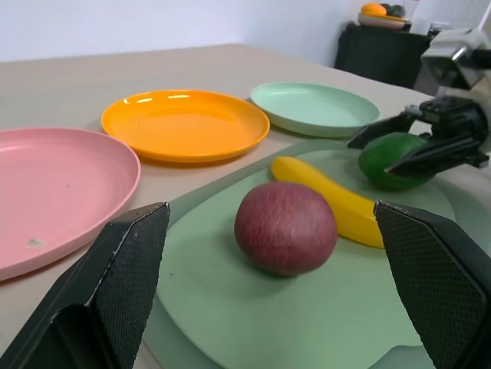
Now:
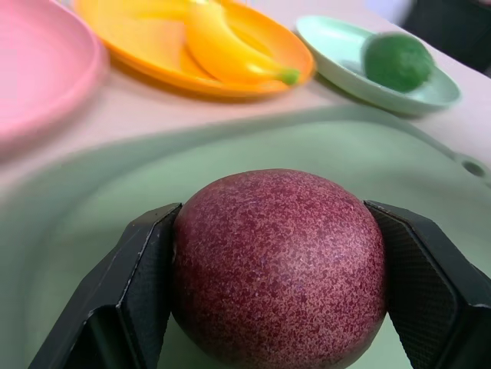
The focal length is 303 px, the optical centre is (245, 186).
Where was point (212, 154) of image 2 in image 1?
[220, 199]
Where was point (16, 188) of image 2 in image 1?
hidden
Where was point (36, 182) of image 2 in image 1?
hidden
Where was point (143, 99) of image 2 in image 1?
[163, 176]
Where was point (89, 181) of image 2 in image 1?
hidden
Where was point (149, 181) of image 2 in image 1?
[188, 224]
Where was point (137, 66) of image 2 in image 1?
[153, 156]
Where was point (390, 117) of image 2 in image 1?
[334, 142]
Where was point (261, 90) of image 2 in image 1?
[239, 150]
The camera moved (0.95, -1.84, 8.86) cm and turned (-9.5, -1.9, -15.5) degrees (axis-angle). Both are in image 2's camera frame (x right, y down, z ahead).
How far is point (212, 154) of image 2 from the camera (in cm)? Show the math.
Same point in image 1: (220, 199)
Lens distortion: small
With the camera's turn undone = (220, 199) rotated by (9.5, 1.9, 15.5) degrees = (234, 143)
Parallax in x = 234 - 212 = 22 px
Pixels from centre = 234 - 245 = -11 px
Depth = (focal length × move right - pixels from centre × move ahead) / parallax = (303 × 0.95 - (-11) × 8.86) / 22 = (287.85 - (-97.46)) / 22 = 385.31 / 22 = 17.5 cm
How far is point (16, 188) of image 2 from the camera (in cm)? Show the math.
Same point in image 1: hidden, so can't triangulate
Depth ≈ 12.5 cm
